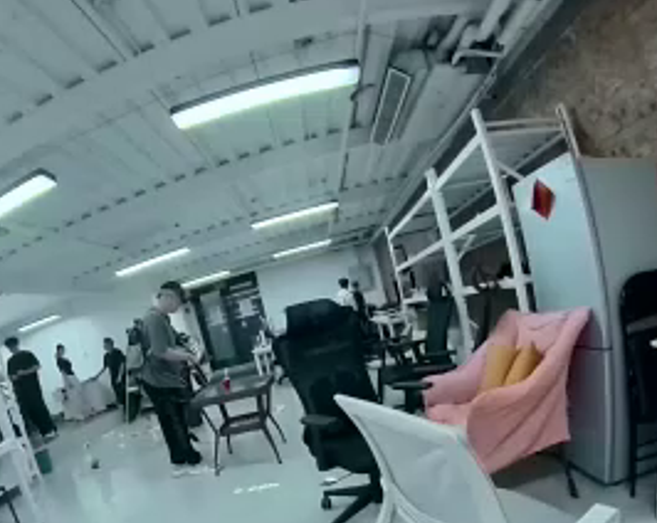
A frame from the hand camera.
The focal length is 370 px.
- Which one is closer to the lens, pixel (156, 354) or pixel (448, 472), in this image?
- pixel (448, 472)
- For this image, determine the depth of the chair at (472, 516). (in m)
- around 0.57 m
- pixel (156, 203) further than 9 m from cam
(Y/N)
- N
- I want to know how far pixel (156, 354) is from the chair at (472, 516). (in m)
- around 2.69 m
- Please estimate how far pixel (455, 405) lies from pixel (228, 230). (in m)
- around 4.30 m
